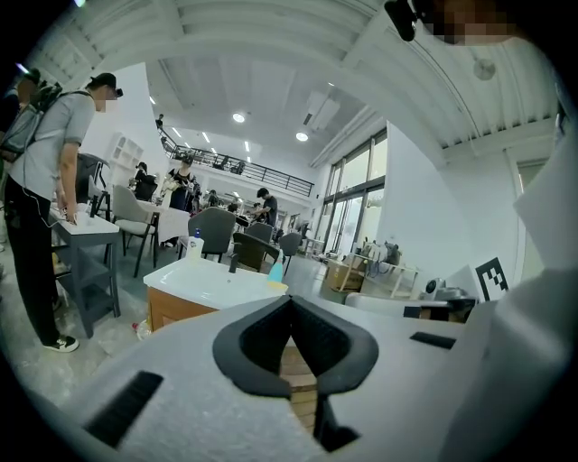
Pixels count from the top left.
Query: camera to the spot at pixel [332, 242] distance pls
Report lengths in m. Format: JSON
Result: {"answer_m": 4.63}
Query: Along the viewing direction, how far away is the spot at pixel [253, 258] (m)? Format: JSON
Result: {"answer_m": 1.07}
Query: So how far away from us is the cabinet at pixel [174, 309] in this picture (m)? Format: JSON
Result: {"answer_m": 0.38}
